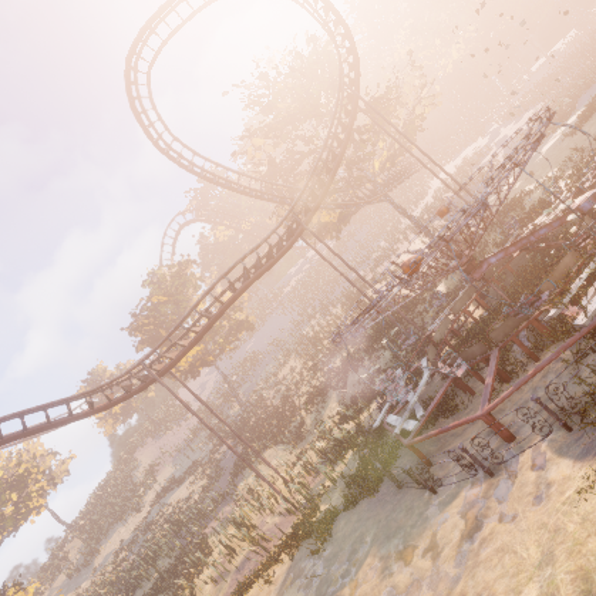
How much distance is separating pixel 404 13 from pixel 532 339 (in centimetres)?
6947

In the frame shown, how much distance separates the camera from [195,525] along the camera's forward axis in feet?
103

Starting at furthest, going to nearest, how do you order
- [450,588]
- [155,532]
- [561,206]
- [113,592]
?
[155,532] > [113,592] > [561,206] > [450,588]

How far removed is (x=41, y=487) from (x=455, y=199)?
47774 millimetres

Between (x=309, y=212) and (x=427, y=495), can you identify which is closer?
(x=427, y=495)

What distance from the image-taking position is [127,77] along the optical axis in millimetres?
27164

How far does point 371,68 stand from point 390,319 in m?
52.4

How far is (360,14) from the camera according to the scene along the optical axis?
192 feet

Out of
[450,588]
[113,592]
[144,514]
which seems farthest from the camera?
[144,514]

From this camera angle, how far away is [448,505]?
10.3 metres

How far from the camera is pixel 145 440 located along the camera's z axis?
6693 centimetres

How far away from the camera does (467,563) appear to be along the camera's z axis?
8.40m

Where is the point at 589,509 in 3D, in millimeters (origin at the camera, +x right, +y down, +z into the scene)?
(4305, 3092, 6571)

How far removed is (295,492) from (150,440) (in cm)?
5013

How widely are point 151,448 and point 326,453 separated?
46.6 meters

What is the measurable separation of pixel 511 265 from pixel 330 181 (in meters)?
10.9

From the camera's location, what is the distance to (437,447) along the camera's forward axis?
1365cm

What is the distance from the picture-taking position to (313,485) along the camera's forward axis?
21.5 meters

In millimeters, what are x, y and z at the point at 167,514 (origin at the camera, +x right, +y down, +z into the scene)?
(-10551, 17630, 39621)

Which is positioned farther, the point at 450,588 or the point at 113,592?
the point at 113,592

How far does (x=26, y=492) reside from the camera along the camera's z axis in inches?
1774

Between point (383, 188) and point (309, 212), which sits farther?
point (383, 188)

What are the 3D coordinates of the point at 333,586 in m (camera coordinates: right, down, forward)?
(0.99, 7.42, 12.23)
